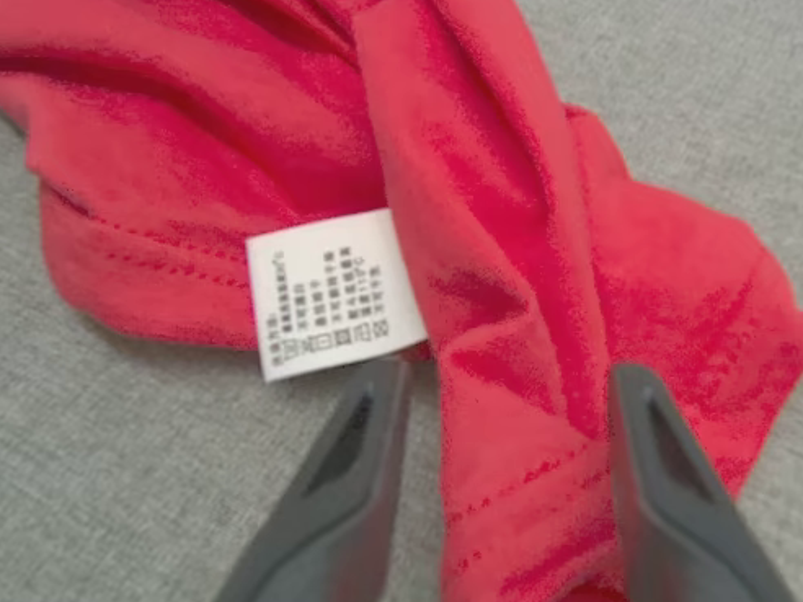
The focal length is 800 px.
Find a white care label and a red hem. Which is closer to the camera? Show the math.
White care label: at (332, 294), depth ≈ 13.7 cm
Red hem: at (519, 547), depth ≈ 11.0 cm
Compare the depths: 11.0 < 13.7
Closer: red hem
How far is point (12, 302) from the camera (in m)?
0.145
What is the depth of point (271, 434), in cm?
13.3
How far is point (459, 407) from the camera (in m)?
0.119
